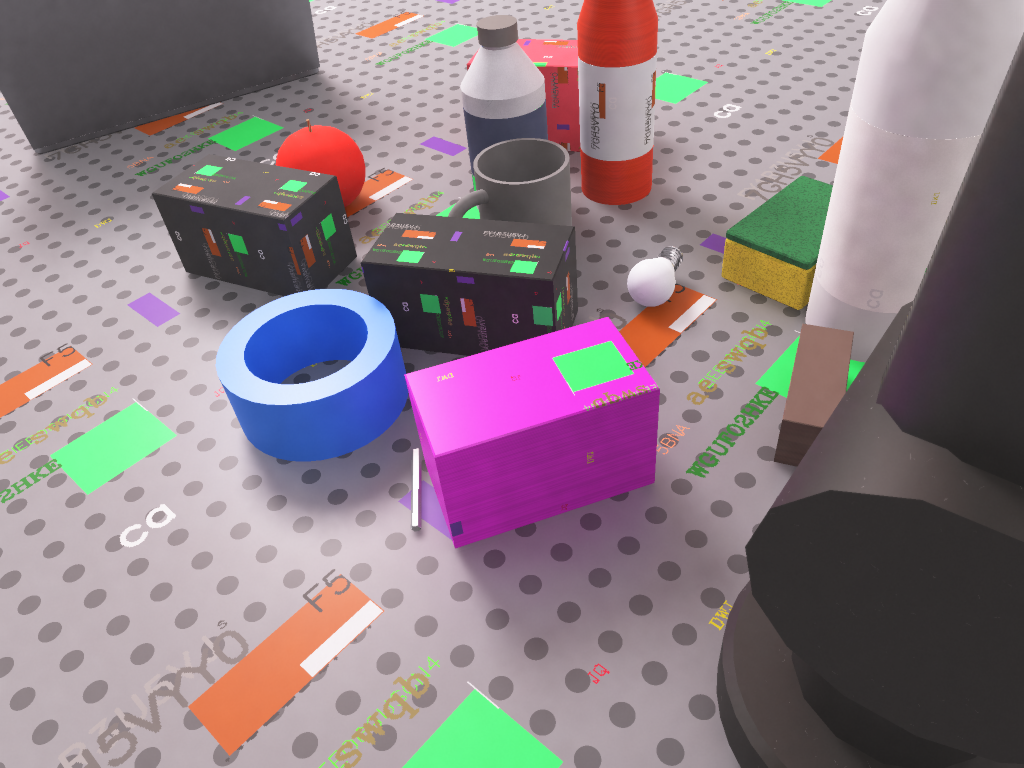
Is the box at pixel (535, 428) more than 59 centimetres from where the picture was taken? Format: JSON -> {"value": false}
How far away does the spot at pixel (403, 574) sit from the point where this was shot (cm)? Format: JSON -> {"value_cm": 41.3}
Camera distance of the spot at pixel (839, 366) (cm)? Format: JSON -> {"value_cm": 45.0}
